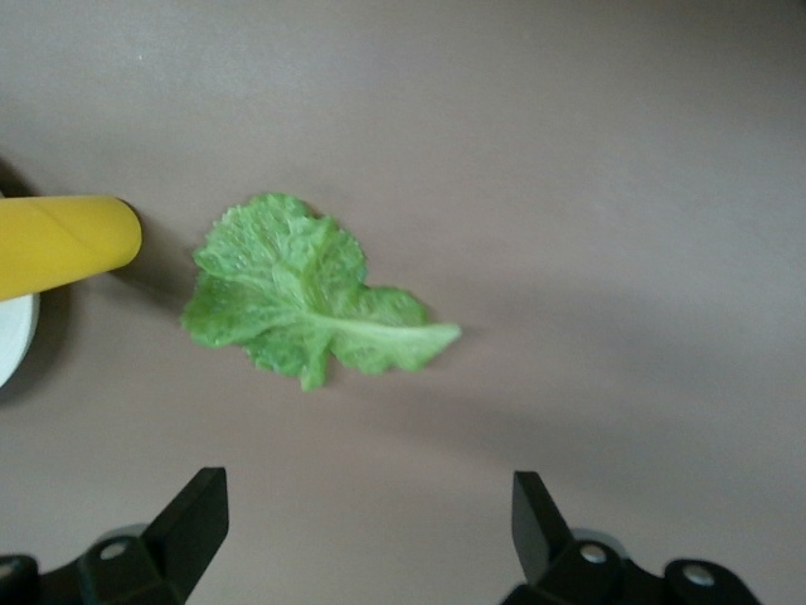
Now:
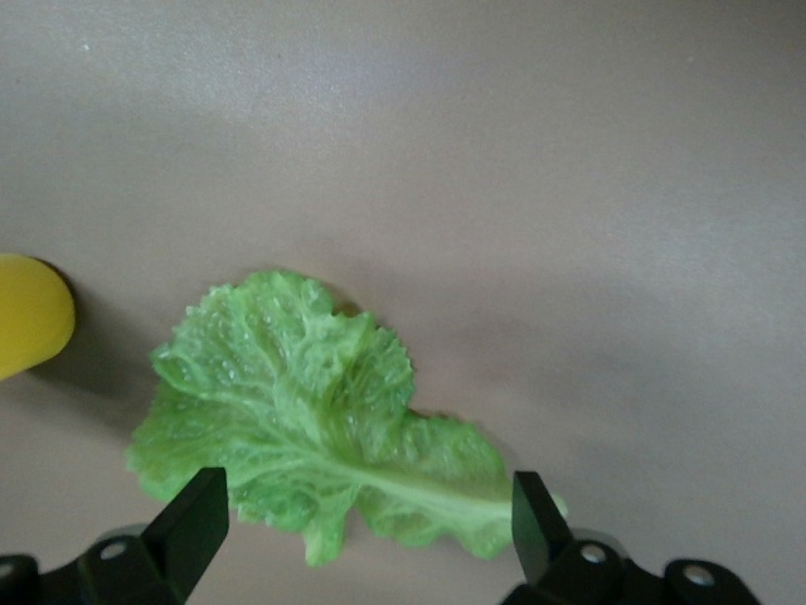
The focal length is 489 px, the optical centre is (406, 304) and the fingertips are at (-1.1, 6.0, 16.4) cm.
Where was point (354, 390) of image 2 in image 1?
[325, 271]
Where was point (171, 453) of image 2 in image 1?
[210, 317]
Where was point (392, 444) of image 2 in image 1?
[351, 303]
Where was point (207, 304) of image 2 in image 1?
[226, 219]
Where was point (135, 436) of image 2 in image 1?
[185, 308]
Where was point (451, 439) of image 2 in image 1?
[390, 299]
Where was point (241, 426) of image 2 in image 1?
[253, 298]
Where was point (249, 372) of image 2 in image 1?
[256, 261]
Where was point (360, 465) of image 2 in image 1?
[330, 316]
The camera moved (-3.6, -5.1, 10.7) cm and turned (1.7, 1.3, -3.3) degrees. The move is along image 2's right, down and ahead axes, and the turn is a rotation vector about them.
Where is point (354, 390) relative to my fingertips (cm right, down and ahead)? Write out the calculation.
Same point in image 1: (325, 271)
Lens distortion: small
Corrected for the turn = (325, 271) rotated by (-1.7, -1.3, 3.3) degrees = (315, 281)
Parallax in y = 281 - 390 = -109 px
Pixels from centre = 281 - 304 = -23 px
Depth = (focal length * move down - pixels from centre * move ahead) / parallax = (489 * (-5.1) - (-23) * 10.7) / (-109) = (-2493.9 - (-246.1)) / (-109) = -2247.8 / (-109) = 20.6 cm
Right of the camera = (x - centre x) * depth / focal length = (354 - 406) * 20.6 / 489 = -2.2 cm
Down from the camera = (y - centre y) * depth / focal length = (390 - 304) * 20.6 / 489 = 3.6 cm
Offset = (right, down, depth) - fingertips = (-2.2, 3.6, 20.6) - (-1.1, 6.0, 16.4) = (-1.1, -2.4, 4.2) cm
Between the fingers? no
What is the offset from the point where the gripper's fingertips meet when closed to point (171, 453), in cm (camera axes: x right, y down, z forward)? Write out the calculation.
Same point in image 1: (210, 317)
Lens distortion: small
Corrected for the turn = (210, 317) rotated by (-1.7, -1.3, 3.3) degrees = (196, 320)
Parallax in y = 320 - 453 = -133 px
Pixels from centre = 320 - 304 = 16 px
Depth = (focal length * move down - pixels from centre * move ahead) / parallax = (489 * (-5.1) - 16 * 10.7) / (-133) = (-2493.9 - 171.2) / (-133) = -2665.1 / (-133) = 20.0 cm
Right of the camera = (x - centre x) * depth / focal length = (171 - 406) * 20.0 / 489 = -9.6 cm
Down from the camera = (y - centre y) * depth / focal length = (453 - 304) * 20.0 / 489 = 6.1 cm
Offset = (right, down, depth) - fingertips = (-9.6, 6.1, 20.0) - (-1.1, 6.0, 16.4) = (-8.5, 0.1, 3.6) cm
Between the fingers? no
